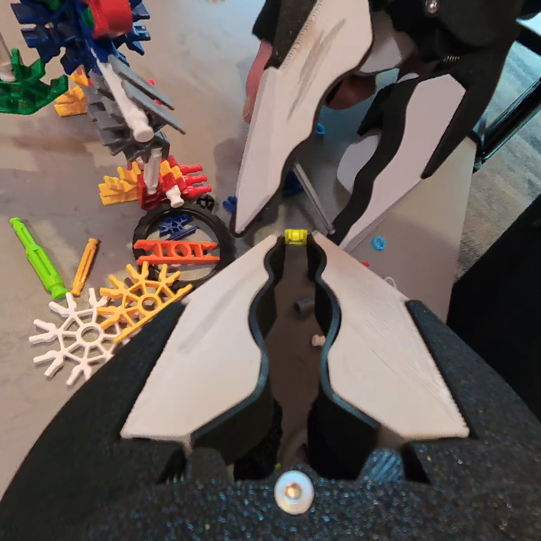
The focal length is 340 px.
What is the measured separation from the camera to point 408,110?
5.46 inches

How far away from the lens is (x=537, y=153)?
202.4cm

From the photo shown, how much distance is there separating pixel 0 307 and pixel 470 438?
0.525 ft

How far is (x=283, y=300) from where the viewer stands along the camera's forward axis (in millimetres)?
186

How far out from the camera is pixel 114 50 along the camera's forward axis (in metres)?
0.111

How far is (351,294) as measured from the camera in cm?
9.6

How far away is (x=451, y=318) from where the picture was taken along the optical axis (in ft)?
0.814

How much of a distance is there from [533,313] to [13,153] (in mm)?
283

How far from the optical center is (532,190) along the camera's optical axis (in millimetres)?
1837

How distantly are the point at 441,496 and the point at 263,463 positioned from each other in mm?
120

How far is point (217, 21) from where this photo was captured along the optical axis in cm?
24.0

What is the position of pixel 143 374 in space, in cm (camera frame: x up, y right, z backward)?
(-2.3, -2.7, -7.7)

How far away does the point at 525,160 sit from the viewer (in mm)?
1937

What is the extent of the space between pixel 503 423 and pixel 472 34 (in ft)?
0.479

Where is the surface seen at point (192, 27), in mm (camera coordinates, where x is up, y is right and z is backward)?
(158, -48, -230)

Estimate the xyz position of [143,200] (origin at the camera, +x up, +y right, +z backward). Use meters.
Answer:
(0.032, -0.057, -0.164)
